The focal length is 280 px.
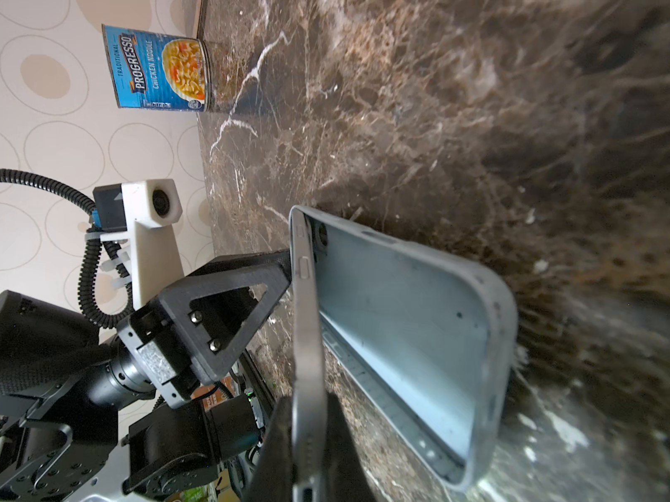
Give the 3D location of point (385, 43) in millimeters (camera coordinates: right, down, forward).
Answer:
(20, -81, 118)

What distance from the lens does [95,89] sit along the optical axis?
436mm

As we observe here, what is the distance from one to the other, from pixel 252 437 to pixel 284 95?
1.205 feet

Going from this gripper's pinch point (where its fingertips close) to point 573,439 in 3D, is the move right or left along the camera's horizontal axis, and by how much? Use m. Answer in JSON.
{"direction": "right", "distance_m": 0.077}

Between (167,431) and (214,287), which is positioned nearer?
(214,287)

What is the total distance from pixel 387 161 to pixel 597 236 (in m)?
0.075

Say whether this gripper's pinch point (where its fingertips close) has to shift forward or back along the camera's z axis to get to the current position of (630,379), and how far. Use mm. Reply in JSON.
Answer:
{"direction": "back", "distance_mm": 19}

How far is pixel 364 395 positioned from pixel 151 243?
0.175 meters

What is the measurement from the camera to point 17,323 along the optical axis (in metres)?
0.160

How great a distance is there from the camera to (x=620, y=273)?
74mm

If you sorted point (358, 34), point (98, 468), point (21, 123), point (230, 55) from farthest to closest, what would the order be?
point (21, 123) > point (230, 55) > point (98, 468) > point (358, 34)

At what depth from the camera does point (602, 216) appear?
7.4 centimetres

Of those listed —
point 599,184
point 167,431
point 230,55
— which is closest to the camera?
point 599,184

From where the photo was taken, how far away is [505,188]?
0.091 m

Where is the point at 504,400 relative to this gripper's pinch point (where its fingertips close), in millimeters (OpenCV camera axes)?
(67, -2, 8)

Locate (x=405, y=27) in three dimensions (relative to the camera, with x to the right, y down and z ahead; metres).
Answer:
(0.026, -0.080, 0.110)

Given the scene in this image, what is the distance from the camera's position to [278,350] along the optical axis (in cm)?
29.9

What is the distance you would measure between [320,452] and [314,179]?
144 millimetres

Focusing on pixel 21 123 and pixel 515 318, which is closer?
pixel 515 318

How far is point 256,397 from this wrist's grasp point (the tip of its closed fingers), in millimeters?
319

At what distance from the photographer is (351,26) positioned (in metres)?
0.132

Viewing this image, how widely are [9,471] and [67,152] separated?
1.467ft

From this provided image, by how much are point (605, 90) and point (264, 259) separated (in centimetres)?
18.5

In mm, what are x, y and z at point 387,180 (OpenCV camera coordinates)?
(23, -30, 130)

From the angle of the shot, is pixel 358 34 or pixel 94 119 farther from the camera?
pixel 94 119

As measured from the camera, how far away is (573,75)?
7.4cm

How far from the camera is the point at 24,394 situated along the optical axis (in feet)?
0.532
